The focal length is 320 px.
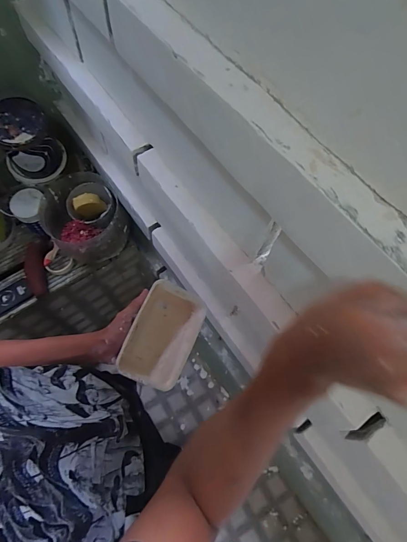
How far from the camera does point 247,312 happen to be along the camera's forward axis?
76.5 centimetres

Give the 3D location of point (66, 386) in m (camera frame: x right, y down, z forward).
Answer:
(-0.200, 0.169, 0.473)

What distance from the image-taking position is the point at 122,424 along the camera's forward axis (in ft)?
1.438

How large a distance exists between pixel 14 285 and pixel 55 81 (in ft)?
2.081

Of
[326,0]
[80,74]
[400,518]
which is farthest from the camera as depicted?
[80,74]

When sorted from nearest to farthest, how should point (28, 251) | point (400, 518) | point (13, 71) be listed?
point (400, 518) < point (13, 71) < point (28, 251)

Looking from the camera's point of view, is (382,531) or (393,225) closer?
(393,225)

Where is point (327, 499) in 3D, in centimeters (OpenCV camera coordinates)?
(33.5, 62.2, 88.1)

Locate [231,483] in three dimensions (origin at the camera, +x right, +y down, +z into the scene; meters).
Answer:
(0.026, 0.197, 0.302)

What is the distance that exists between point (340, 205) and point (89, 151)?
2.999ft

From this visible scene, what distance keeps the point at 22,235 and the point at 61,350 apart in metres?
0.747

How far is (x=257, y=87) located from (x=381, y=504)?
0.735 meters

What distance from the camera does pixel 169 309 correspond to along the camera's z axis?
0.589 meters

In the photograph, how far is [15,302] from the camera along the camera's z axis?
1.011 metres

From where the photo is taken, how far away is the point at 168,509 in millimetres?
314

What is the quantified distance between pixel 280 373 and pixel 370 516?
2.053 ft

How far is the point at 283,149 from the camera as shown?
0.289 m

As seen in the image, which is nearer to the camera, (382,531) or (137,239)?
(382,531)

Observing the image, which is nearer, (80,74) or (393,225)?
(393,225)

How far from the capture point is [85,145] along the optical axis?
100.5cm

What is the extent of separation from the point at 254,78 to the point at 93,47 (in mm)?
524

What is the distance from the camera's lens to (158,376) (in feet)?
1.837

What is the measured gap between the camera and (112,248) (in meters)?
1.025
